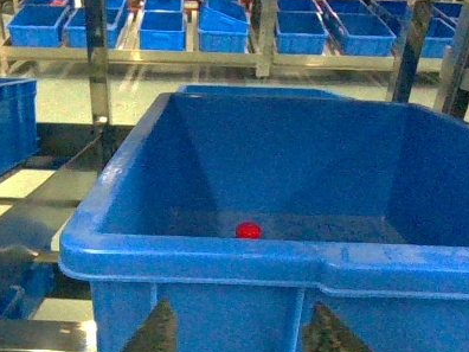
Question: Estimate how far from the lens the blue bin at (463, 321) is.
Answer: Maybe 21.9 cm.

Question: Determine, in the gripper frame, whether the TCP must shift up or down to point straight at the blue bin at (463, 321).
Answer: Shift down.

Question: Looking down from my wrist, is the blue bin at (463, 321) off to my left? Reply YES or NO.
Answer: NO

